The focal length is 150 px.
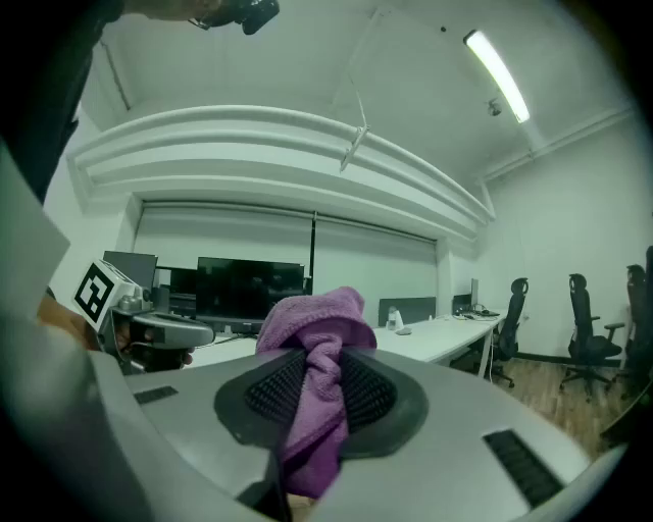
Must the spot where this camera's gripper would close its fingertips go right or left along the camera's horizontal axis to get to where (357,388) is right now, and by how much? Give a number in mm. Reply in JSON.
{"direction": "right", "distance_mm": 26}

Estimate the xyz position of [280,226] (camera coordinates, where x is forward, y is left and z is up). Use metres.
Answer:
(1.299, 0.409, 0.344)

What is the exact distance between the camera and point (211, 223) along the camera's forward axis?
3.613 feet

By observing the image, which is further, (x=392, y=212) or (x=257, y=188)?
(x=392, y=212)

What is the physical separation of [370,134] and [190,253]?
1.611 metres

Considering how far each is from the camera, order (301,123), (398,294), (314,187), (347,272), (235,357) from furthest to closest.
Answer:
(398,294) > (347,272) > (314,187) > (301,123) > (235,357)

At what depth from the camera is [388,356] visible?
88mm

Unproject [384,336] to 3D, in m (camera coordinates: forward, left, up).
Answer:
(0.975, -0.395, -0.489)

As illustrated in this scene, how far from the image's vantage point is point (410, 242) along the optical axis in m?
1.770

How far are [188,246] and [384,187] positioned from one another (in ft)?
5.996

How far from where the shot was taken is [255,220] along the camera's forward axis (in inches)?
48.48

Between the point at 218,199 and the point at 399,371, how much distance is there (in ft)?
4.955

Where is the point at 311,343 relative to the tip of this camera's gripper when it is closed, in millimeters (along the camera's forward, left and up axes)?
(-13, 3, 3)

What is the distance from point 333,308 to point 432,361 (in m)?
0.846

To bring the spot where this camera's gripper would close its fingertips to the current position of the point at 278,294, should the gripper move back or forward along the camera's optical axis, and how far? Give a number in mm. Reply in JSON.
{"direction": "forward", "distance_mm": 724}

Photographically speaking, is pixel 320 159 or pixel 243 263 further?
pixel 320 159

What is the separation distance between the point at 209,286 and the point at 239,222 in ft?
2.216

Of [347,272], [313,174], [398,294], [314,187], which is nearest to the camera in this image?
[313,174]

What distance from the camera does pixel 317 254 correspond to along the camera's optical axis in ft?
4.537

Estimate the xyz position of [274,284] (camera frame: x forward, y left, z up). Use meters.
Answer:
(0.830, 0.287, -0.105)

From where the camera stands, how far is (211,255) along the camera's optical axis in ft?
3.555

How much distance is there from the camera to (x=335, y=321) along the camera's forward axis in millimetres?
97

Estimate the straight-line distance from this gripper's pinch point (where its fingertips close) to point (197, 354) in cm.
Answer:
78.5

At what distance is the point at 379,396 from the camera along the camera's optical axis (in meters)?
0.061

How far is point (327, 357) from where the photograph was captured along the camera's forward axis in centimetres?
9.0

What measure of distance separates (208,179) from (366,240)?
152.8 centimetres

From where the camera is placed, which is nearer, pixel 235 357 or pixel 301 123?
pixel 235 357
